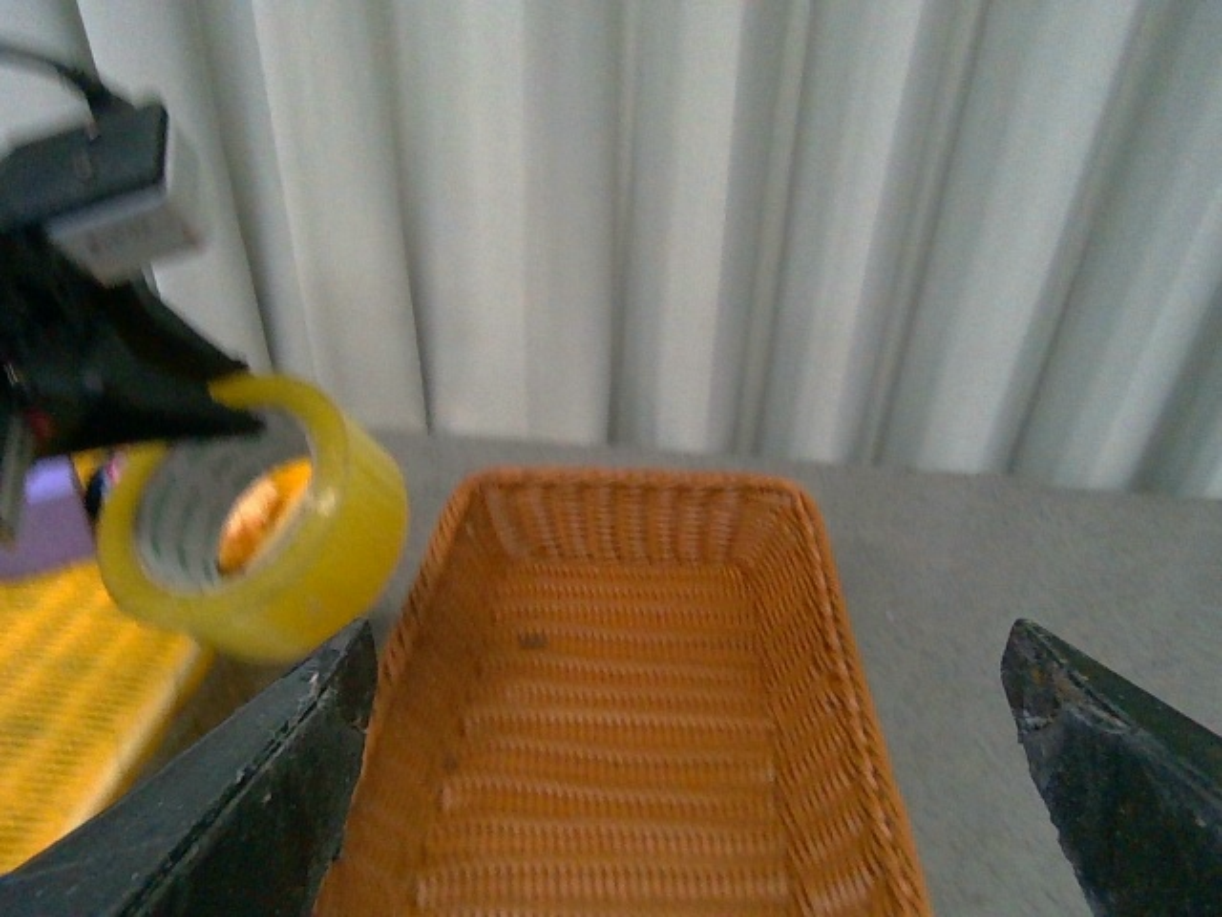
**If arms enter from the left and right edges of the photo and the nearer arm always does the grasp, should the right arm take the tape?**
no

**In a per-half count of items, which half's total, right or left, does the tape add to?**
left

